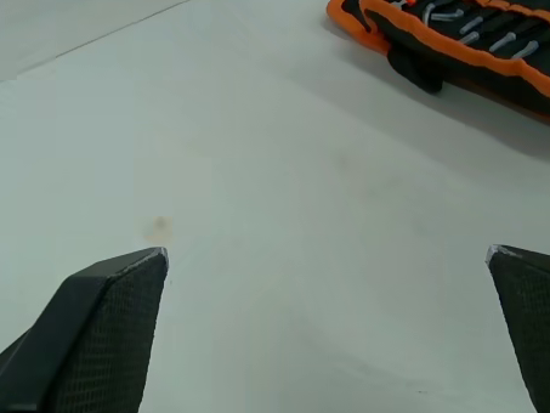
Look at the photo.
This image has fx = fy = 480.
Who's closer to the camera, the surface at (x=528, y=367) or the surface at (x=317, y=46)? the surface at (x=528, y=367)
Distance between the surface at (x=519, y=186) and the surface at (x=528, y=367) please ~14.9 cm
So how far away from us is the surface at (x=512, y=55) in this picture? ~27.3 cm
